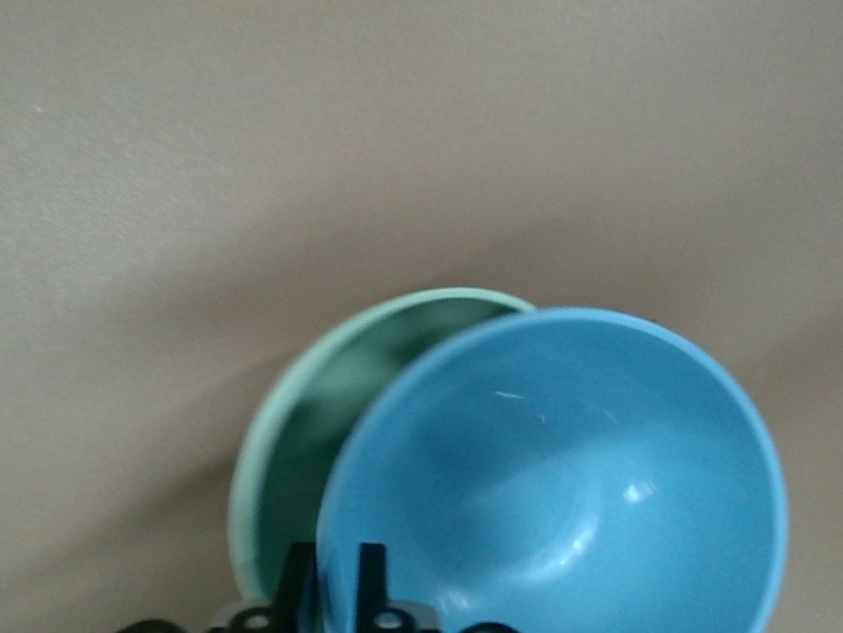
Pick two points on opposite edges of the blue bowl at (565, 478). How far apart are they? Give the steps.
True size ≈ 13.3 cm
Edges: (331, 480), (787, 526)
Apparent size = √((787 - 331)² + (526 - 480)²) = 458 px
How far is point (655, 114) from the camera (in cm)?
24.8
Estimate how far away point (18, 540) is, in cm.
20.9
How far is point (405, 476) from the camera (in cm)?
19.1
